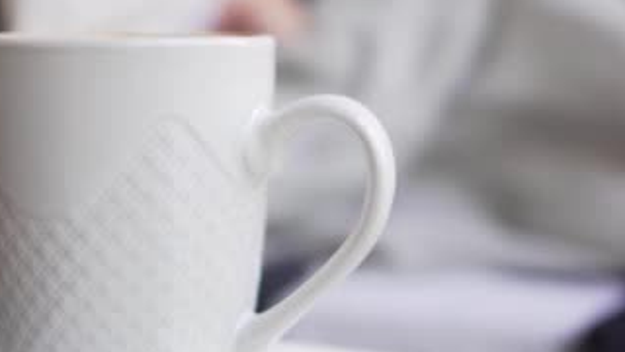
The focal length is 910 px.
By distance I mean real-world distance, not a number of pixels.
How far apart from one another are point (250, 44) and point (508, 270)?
2.20 ft

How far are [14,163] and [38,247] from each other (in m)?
0.03

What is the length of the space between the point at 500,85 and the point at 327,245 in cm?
26

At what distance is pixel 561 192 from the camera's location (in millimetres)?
936

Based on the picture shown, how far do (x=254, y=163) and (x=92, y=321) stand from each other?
73 millimetres

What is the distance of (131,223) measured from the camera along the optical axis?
286mm

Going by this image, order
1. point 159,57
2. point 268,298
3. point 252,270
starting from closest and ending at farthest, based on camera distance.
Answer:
point 159,57, point 252,270, point 268,298

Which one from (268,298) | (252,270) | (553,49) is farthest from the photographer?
(553,49)

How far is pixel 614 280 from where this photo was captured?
893mm

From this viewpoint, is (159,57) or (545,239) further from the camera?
(545,239)

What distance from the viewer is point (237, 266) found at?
312 mm

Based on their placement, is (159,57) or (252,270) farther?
(252,270)

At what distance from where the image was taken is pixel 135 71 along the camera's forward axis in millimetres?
274

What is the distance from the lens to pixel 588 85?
93 cm

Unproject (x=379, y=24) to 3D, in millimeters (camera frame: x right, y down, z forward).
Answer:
(76, -172, 1030)

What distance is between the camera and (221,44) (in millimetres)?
281

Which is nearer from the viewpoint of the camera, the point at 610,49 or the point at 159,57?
the point at 159,57

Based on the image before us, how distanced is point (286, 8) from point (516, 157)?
1.51ft

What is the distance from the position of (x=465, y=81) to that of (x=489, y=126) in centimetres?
6

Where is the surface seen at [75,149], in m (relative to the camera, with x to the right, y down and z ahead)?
(-0.07, -0.01, 0.28)

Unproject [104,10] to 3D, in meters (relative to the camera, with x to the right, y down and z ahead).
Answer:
(-0.25, -0.20, 1.11)

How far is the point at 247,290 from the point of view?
32 cm

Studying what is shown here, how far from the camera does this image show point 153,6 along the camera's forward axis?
1.16 m
